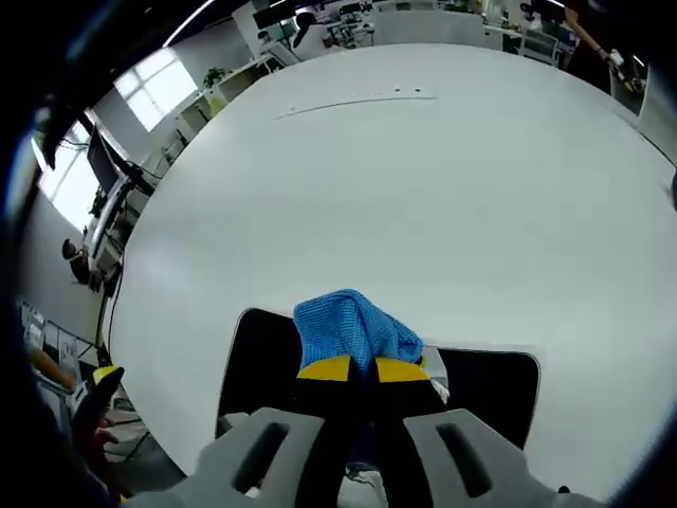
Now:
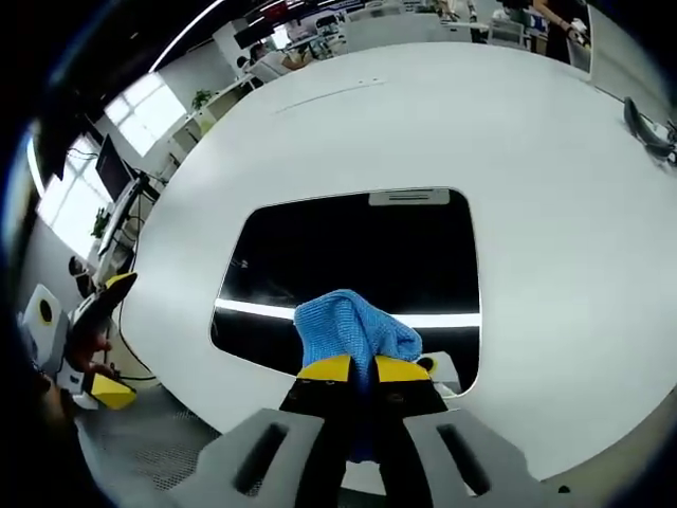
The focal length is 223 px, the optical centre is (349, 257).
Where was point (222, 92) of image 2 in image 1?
[236, 71]
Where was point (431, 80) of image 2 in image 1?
[493, 109]
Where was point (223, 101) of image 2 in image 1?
[236, 81]
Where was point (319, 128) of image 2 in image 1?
[345, 164]
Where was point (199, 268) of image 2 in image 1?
[185, 354]
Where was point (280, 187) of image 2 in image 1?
[285, 274]
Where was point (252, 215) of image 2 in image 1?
[246, 313]
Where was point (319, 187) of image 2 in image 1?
hidden
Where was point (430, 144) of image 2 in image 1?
[510, 248]
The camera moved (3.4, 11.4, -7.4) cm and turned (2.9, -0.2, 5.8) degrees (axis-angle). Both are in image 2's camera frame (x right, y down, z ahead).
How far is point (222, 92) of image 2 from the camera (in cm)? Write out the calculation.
Same point in image 1: (236, 71)
Lens distortion: too large to triangulate
Estimated depth ≈ 247.5 cm
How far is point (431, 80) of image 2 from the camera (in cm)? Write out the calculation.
Same point in image 1: (493, 109)
Lens distortion: too large to triangulate
Estimated depth ≈ 30.7 cm
